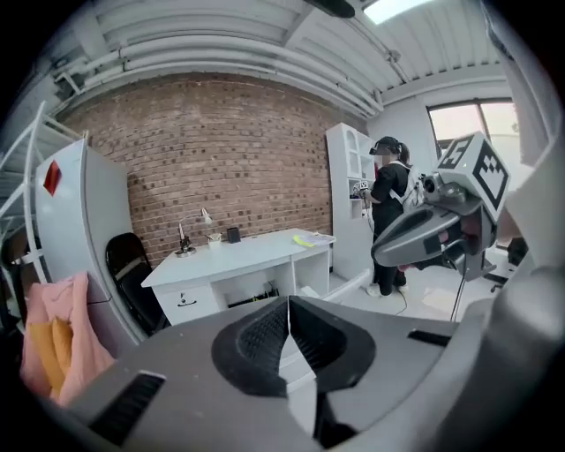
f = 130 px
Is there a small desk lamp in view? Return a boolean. True
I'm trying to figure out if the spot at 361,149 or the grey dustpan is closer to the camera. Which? I can't see the grey dustpan here.
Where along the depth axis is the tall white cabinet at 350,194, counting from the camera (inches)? 57.0 in.
